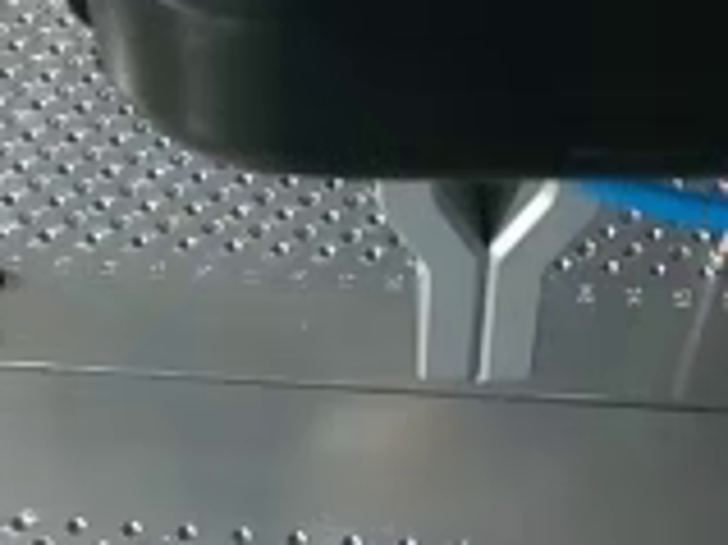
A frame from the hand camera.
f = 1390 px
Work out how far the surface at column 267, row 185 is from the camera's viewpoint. 61.5 cm from the camera.
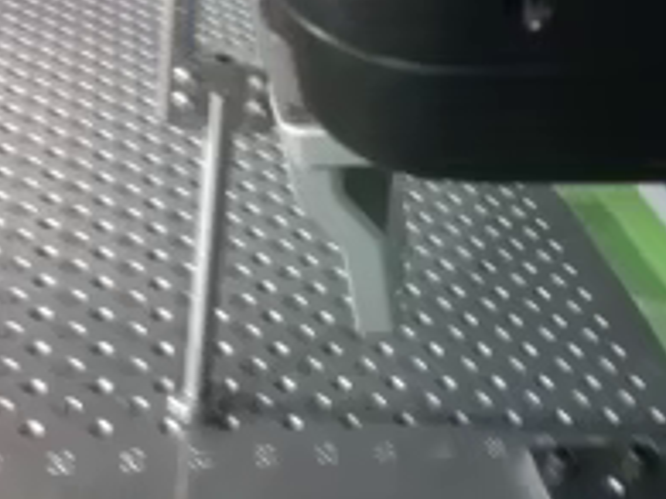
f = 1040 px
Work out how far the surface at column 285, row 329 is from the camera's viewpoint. 39.9 cm from the camera.
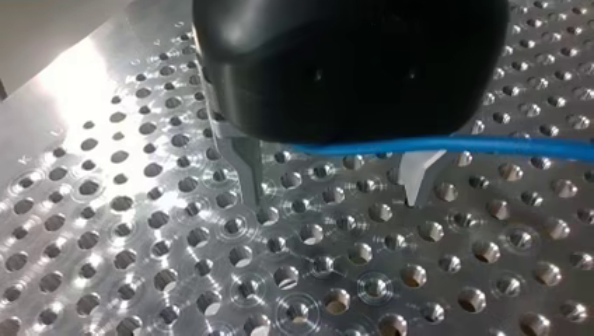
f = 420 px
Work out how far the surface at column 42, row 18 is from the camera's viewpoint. 28.8 cm from the camera.
